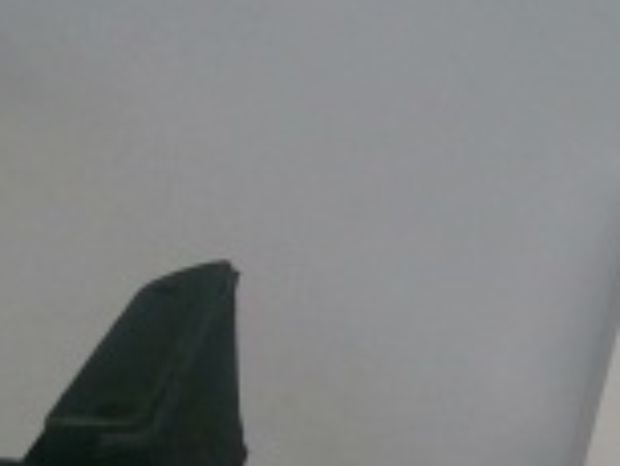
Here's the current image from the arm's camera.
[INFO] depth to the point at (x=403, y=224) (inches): 11.3
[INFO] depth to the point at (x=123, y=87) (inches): 13.5
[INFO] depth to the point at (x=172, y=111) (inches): 13.1
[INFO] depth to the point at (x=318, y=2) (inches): 15.4
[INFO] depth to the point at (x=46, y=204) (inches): 11.6
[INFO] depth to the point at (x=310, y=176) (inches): 12.0
